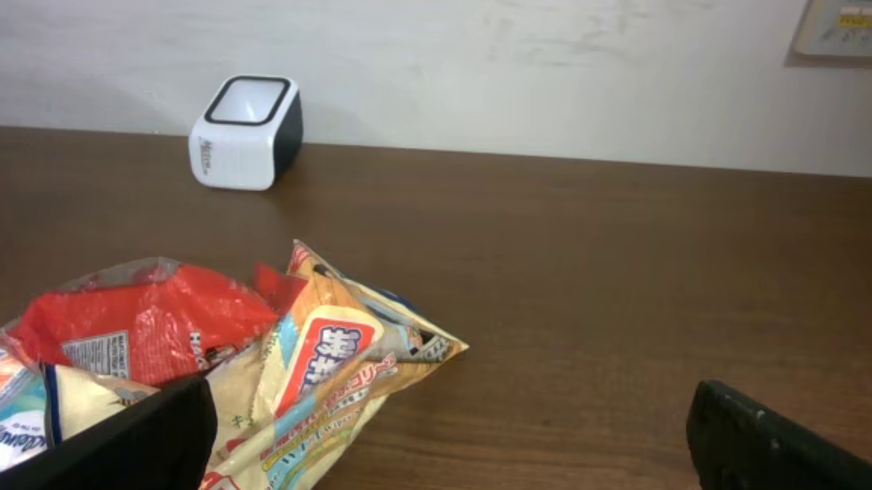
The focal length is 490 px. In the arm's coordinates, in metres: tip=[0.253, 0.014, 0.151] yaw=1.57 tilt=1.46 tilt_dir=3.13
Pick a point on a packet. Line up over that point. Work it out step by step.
Packet: pixel (299, 390)
Spot straight below the gripper: below the image
Gap right in the image ≈ -0.069 m
Gap up in the image ≈ 0.098 m
Image right, in the arm's axes = (cos(yaw), sin(yaw)) = (cos(1.57), sin(1.57)) = (0.001, 1.000)
Image up, in the arm's axes = (-sin(yaw), cos(yaw)) = (-1.000, 0.001)
Move = gap right * image right + gap up * image up = -0.069 * (0.001, 1.000) + 0.098 * (-1.000, 0.001) = (-0.098, -0.069) m
Target = tip + move = (0.253, 0.014) + (-0.098, -0.069) = (0.155, -0.055) m
Distance to move = sqrt((-0.098)^2 + (-0.069)^2) = 0.120 m
Lined up to begin with (within 0.02 m)? 0.120 >= 0.02, so no
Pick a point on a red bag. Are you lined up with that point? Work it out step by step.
Red bag: pixel (153, 318)
Spot straight below the gripper: below the image
Gap right in the image ≈ -0.156 m
Gap up in the image ≈ 0.135 m
Image right, in the arm's axes = (cos(yaw), sin(yaw)) = (cos(1.57), sin(1.57)) = (0.001, 1.000)
Image up, in the arm's axes = (-sin(yaw), cos(yaw)) = (-1.000, 0.001)
Move = gap right * image right + gap up * image up = -0.156 * (0.001, 1.000) + 0.135 * (-1.000, 0.001) = (-0.135, -0.156) m
Target = tip + move = (0.253, 0.014) + (-0.135, -0.156) = (0.118, -0.142) m
Distance to move = sqrt((-0.135)^2 + (-0.156)^2) = 0.206 m
Lined up (within 0.02 m)? 0.206 >= 0.02, so no
